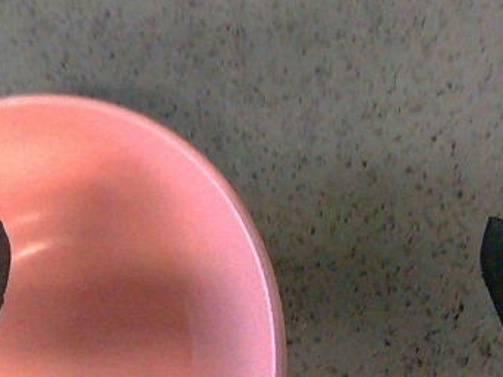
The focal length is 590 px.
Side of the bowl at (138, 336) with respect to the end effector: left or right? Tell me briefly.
The bowl? left.

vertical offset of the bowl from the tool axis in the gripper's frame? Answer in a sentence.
You need 8.5cm down.

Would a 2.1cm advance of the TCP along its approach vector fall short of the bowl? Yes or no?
Yes

